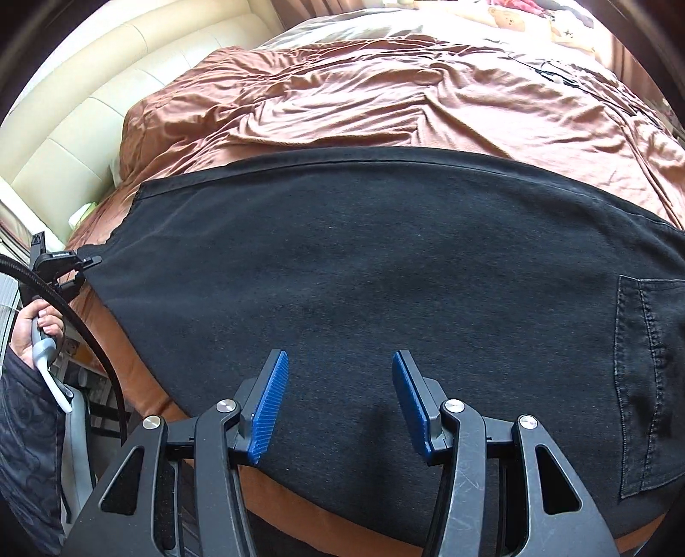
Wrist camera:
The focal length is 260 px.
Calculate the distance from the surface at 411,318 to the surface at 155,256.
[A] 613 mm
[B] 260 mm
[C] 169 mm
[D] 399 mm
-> B
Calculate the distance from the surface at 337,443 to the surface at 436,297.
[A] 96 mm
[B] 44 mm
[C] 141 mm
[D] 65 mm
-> A
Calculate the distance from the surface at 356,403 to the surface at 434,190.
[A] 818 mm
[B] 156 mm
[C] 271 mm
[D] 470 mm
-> B
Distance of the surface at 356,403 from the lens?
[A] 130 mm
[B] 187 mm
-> A
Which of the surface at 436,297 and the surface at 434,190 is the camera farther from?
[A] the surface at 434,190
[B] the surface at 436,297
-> A
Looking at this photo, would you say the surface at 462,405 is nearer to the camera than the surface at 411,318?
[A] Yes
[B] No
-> A
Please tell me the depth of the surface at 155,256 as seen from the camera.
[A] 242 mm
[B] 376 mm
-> A
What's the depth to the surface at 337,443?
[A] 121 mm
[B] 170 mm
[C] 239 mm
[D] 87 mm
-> A
